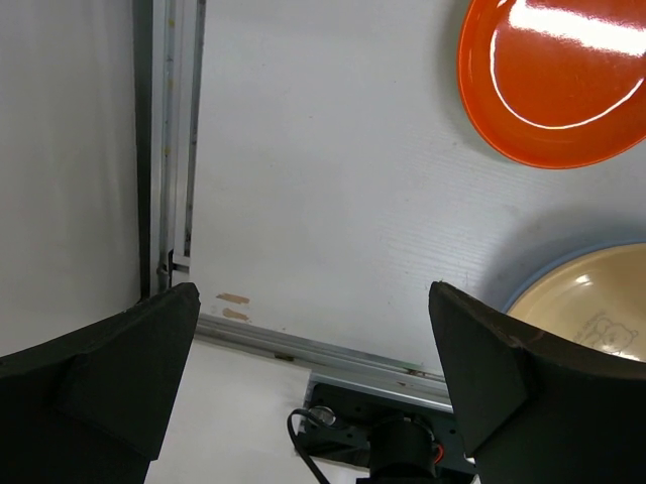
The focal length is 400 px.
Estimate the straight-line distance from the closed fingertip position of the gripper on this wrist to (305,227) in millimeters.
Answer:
191

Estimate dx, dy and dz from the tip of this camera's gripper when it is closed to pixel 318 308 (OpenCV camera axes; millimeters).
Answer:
(-1, 40, 220)

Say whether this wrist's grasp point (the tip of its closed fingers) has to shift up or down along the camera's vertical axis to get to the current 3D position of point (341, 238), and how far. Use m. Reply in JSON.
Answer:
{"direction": "up", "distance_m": 0.024}

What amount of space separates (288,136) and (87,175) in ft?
0.571

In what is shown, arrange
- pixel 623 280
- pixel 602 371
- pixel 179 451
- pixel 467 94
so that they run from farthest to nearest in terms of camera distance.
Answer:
1. pixel 179 451
2. pixel 623 280
3. pixel 467 94
4. pixel 602 371

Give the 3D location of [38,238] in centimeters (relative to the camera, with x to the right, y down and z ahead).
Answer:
(-21.2, -0.7, 28.9)

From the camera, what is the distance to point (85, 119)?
31.1 cm

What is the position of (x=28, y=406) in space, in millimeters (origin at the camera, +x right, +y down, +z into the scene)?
(-50, 27, 65)

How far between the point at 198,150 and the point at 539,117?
0.259 metres

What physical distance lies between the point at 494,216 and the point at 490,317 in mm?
234

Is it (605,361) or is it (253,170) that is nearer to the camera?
(605,361)

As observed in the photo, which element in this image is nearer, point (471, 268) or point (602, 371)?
point (602, 371)

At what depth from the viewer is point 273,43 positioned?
28.2 centimetres

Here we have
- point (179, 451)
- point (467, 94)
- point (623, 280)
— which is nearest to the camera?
point (467, 94)

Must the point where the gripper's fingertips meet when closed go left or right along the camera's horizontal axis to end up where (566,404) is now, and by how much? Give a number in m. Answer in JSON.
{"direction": "right", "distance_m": 0.044}

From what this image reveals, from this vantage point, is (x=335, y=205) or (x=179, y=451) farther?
(x=179, y=451)

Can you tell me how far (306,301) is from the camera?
36.8 cm

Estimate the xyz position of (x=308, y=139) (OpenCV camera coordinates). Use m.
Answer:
(-0.014, -0.084, 0.307)

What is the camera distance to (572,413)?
0.061 metres

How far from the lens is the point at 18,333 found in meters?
0.288

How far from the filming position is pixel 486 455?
9.5 centimetres

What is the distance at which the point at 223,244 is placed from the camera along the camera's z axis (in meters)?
0.354

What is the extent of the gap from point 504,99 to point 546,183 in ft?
0.246

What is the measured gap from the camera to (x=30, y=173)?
0.884ft

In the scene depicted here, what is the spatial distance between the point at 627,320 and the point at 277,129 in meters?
0.332

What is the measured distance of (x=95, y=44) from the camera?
0.305 meters

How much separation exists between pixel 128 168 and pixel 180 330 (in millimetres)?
304
